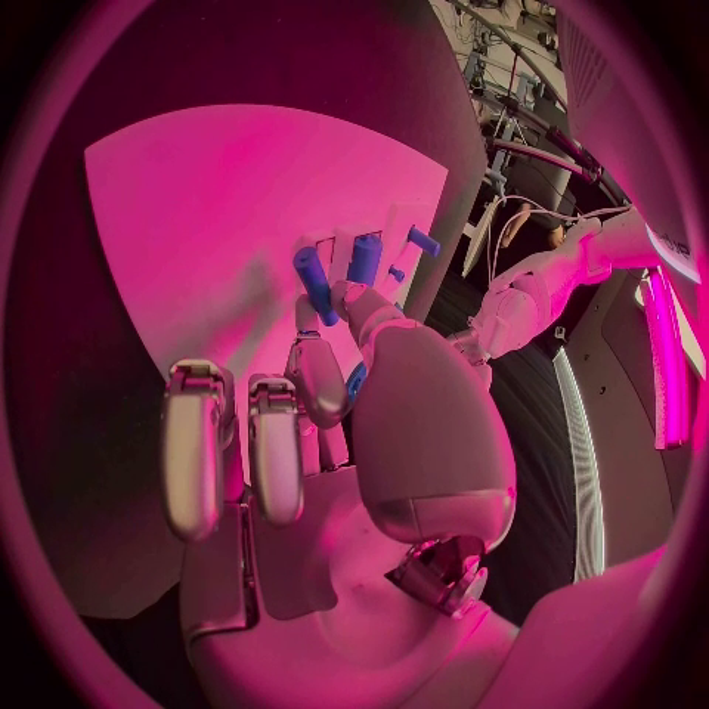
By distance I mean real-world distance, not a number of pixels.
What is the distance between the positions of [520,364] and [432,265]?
2.048 meters

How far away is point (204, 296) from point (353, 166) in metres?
0.127

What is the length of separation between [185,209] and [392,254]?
0.221m

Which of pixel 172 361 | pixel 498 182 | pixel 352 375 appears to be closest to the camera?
pixel 172 361

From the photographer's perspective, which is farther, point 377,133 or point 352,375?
point 352,375

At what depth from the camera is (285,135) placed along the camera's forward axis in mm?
81

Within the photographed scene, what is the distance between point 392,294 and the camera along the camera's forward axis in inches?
12.04

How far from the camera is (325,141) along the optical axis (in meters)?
0.100

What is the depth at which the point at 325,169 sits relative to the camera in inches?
4.40

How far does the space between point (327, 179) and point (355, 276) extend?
0.066 m

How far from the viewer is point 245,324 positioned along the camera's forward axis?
127 millimetres

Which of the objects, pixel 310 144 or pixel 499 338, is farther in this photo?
pixel 499 338

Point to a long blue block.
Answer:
[312,282]

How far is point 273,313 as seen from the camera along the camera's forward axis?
14.4 cm

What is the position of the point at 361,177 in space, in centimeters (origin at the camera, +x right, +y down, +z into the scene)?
(0.9, -11.4, 13.9)

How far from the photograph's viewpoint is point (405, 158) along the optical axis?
0.541 feet

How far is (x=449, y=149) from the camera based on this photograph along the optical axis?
22.4cm

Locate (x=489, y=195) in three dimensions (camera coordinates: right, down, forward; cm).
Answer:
(109.4, -99.1, 114.7)
